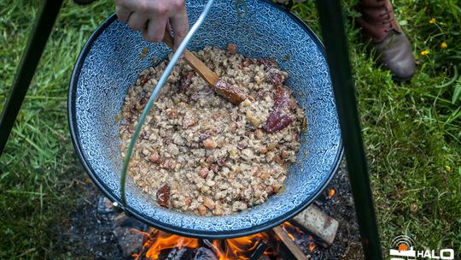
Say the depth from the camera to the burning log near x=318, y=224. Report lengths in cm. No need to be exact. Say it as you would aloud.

one hundred sixty-three centimetres

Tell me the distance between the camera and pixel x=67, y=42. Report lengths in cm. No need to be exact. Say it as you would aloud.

one hundred ninety-three centimetres

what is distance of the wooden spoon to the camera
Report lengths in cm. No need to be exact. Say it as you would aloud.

one hundred forty-five centimetres

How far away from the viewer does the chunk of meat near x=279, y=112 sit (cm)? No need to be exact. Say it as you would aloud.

one hundred forty-four centimetres

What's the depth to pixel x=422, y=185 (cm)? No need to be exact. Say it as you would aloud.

one hundred seventy-three centimetres

